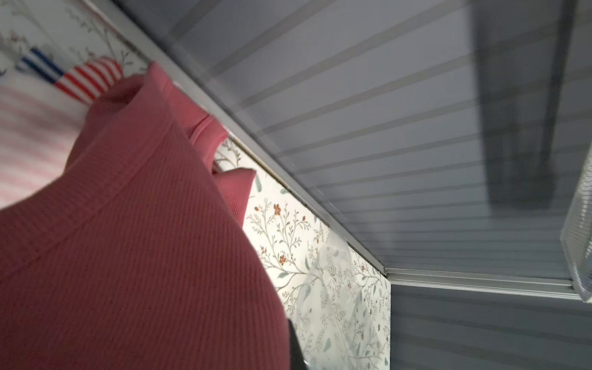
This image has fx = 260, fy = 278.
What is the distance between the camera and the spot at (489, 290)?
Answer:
0.758 m or so.
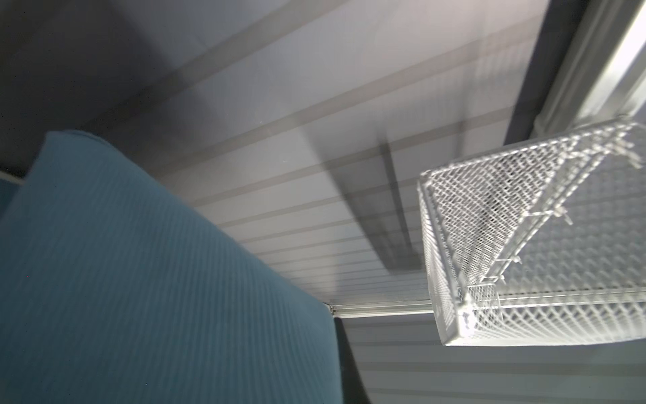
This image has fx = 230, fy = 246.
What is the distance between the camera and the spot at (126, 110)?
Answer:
0.169 m or so.
